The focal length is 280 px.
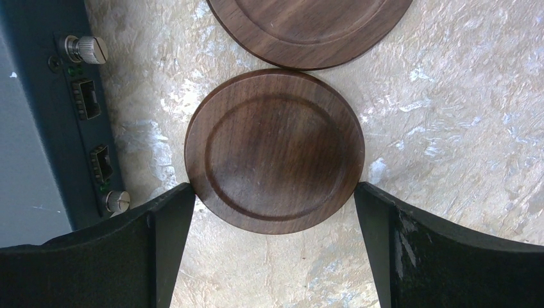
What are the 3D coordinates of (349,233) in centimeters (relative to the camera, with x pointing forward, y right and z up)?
(16.7, 4.3, -4.5)

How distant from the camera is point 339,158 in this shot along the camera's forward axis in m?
0.136

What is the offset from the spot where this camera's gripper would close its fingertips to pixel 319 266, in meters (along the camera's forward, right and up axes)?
(0.028, 0.029, -0.054)

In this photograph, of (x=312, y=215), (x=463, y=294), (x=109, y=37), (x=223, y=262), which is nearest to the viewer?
(x=463, y=294)

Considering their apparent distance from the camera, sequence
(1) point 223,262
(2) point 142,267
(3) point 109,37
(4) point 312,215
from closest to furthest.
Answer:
(2) point 142,267, (3) point 109,37, (4) point 312,215, (1) point 223,262

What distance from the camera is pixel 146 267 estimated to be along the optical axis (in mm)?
95

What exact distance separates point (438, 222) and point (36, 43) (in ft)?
0.465

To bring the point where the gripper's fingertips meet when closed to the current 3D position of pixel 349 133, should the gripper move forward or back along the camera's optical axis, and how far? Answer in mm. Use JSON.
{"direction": "back", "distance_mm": 19}

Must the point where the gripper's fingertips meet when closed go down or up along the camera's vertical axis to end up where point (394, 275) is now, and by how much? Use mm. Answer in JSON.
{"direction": "down", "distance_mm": 28}

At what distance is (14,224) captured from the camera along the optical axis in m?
0.107

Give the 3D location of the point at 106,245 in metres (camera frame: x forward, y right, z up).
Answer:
(0.073, -0.045, -0.023)

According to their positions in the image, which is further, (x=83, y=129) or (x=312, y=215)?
(x=312, y=215)

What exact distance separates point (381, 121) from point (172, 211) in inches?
4.17

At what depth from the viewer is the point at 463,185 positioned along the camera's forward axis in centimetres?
15.3

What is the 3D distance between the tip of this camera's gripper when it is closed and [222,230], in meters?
0.044

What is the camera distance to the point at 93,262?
0.068m

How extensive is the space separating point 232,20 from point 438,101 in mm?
102

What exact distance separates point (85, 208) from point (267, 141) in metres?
0.082

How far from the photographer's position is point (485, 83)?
0.425ft

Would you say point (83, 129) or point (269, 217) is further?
point (269, 217)

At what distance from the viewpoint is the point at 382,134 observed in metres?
0.140

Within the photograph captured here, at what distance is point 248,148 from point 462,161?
0.370 feet

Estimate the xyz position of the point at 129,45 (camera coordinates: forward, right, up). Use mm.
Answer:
(122, -65, 50)

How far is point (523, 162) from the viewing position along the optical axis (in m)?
0.147

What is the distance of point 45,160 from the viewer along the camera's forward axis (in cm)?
9.6

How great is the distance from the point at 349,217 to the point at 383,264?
0.051 meters

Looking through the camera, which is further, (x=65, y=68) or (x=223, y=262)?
(x=223, y=262)
